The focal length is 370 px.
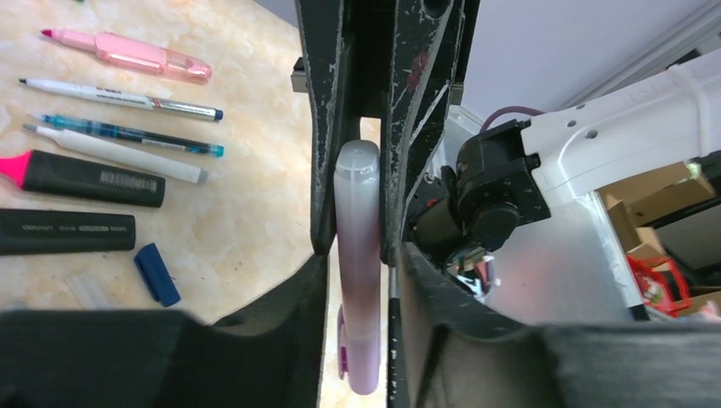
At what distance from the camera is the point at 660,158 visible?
257 mm

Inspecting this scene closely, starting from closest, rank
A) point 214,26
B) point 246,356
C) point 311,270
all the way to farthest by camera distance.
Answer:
point 246,356 → point 311,270 → point 214,26

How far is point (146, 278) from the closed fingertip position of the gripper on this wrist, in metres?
0.163

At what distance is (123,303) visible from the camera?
22.1 centimetres

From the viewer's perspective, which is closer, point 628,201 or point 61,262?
point 61,262

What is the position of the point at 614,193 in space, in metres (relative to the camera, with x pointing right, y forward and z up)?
(2.221, 3.264, 0.095)

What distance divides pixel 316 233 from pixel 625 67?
65.8 centimetres

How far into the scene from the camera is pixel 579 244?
648 mm

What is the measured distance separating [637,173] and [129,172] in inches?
14.25

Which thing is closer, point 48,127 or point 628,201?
point 48,127

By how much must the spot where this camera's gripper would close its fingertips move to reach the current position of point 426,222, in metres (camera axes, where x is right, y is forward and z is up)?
(0.061, 0.225, 0.001)

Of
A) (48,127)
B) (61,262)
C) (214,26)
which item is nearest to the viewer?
(61,262)

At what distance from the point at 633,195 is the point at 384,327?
3620 millimetres

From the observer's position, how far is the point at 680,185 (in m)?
2.968

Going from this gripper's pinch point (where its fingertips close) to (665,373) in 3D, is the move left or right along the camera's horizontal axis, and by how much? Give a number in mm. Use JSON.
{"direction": "right", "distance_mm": 26}

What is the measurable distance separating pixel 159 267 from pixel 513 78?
57.7 cm

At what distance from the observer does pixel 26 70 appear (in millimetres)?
254

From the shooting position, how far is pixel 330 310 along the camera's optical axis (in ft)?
0.991

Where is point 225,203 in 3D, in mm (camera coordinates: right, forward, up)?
(-113, 294, 0)

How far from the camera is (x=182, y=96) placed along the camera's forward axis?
1.046 feet

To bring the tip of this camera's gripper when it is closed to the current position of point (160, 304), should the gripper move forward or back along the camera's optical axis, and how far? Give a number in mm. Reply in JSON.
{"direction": "forward", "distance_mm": 82}

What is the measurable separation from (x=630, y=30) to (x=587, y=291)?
0.396 m

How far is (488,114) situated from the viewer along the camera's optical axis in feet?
2.141

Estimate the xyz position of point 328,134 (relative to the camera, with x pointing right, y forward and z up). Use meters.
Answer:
(-0.012, 0.114, 0.021)

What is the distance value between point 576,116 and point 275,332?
0.965 ft

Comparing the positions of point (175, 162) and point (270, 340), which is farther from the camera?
point (175, 162)

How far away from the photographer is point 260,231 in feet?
0.983
